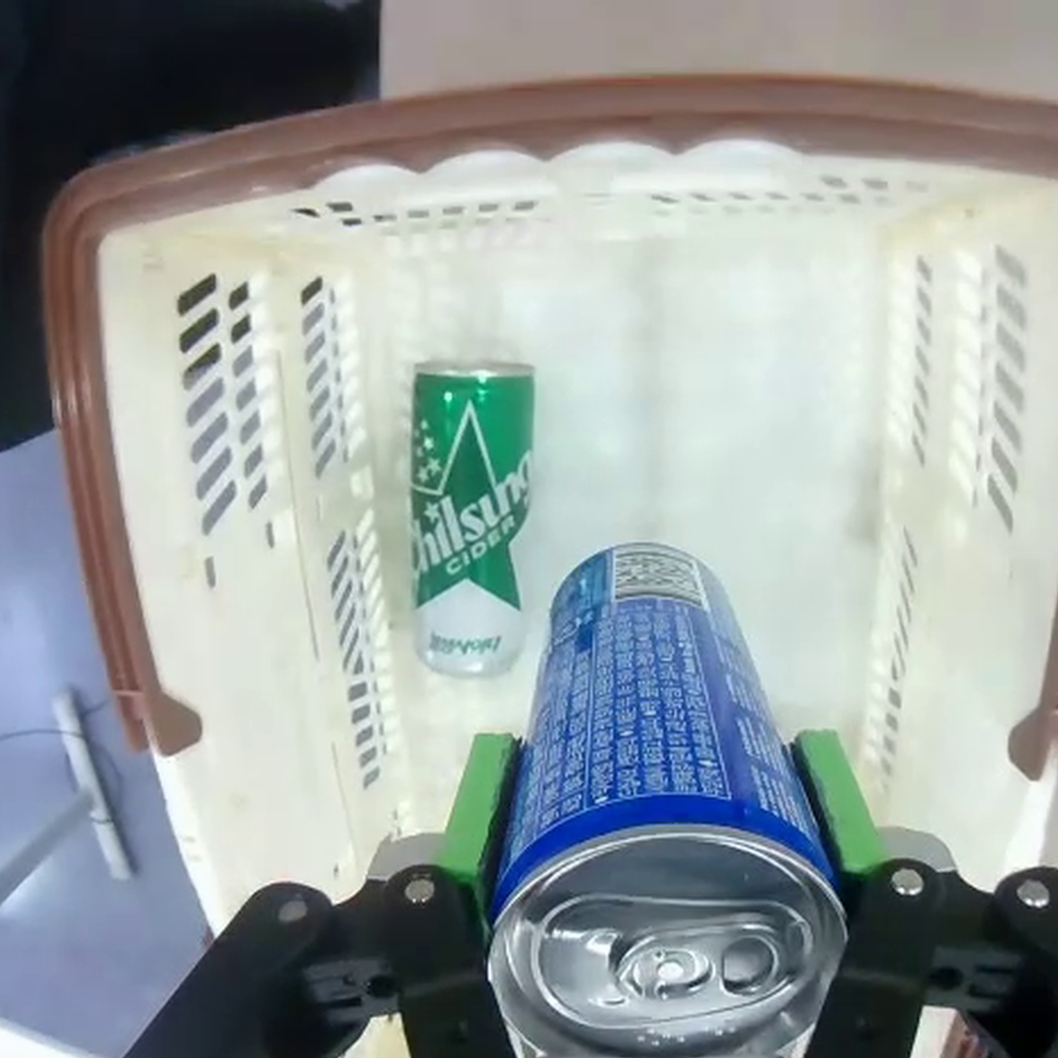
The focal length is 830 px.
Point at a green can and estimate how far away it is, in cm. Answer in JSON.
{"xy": [473, 518], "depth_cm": 33.2}
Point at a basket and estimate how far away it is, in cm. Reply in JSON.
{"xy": [573, 126], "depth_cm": 14.3}
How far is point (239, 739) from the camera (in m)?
0.246
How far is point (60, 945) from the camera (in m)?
1.771
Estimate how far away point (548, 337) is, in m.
0.354
